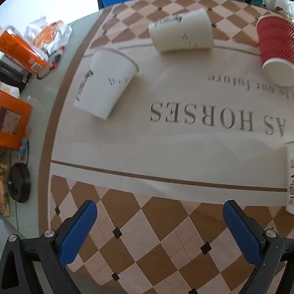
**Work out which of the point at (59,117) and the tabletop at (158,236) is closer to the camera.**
the tabletop at (158,236)

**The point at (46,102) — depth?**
around 28.4 cm

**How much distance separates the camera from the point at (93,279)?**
around 17.8 cm

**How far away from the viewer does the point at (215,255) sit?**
around 14.8 cm

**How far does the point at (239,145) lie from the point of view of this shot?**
around 17.1 cm

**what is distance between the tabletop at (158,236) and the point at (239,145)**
around 15.9 cm

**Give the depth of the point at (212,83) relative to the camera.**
around 19.6 cm

